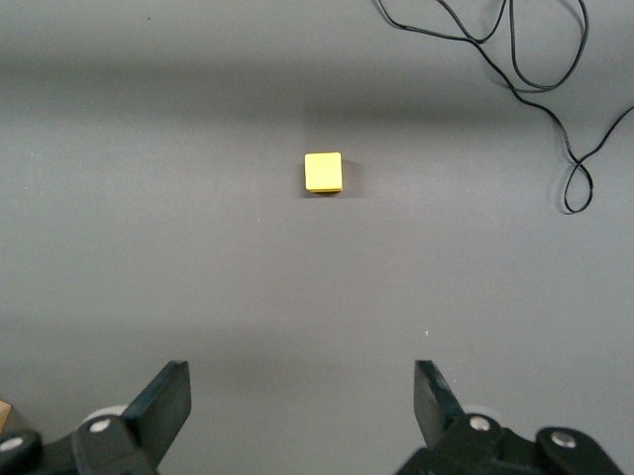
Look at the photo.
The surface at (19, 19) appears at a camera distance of 61 centimeters.
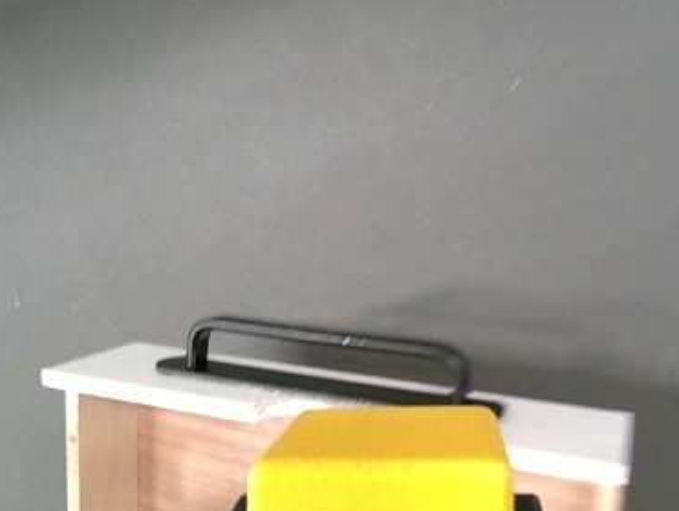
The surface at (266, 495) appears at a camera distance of 13 centimeters.
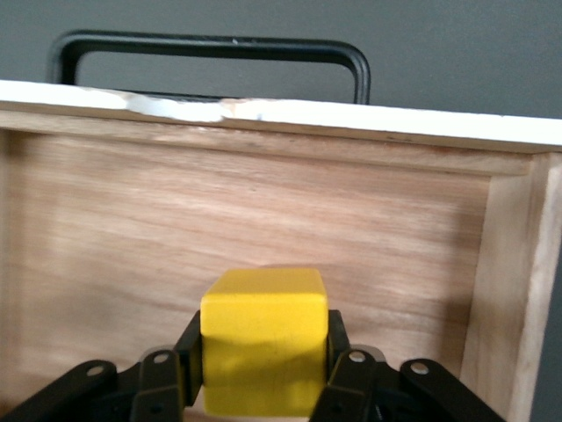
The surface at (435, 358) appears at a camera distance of 20 centimeters.
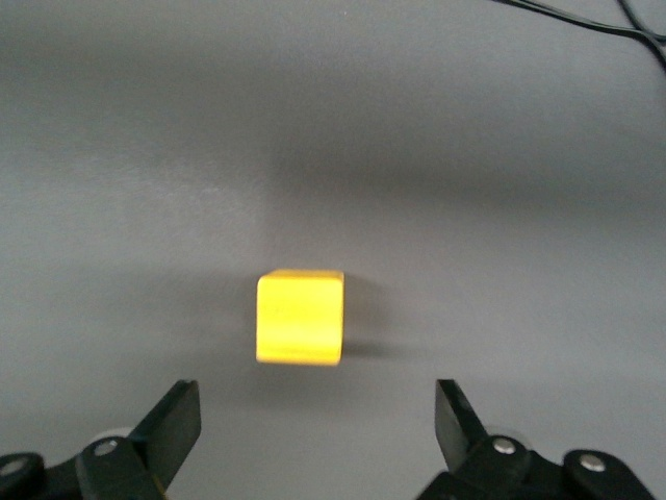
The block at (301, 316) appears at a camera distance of 23 centimeters.
